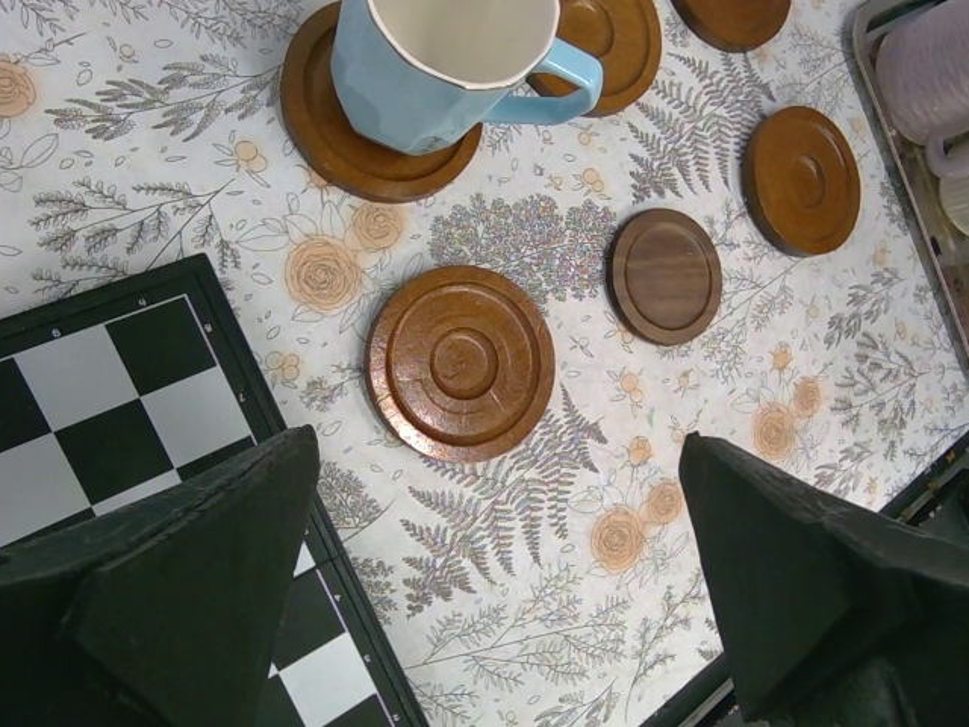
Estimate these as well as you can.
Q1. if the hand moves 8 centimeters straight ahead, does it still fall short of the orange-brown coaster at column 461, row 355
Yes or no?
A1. yes

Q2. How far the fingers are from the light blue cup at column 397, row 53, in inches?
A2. 7 inches from the fingertips.

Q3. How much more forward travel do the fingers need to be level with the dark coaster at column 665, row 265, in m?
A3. 0.24 meters along the approach axis.

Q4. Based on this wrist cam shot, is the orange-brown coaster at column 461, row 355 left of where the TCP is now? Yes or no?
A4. yes

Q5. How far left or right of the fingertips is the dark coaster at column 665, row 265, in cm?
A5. About 10 centimeters to the right, I think.

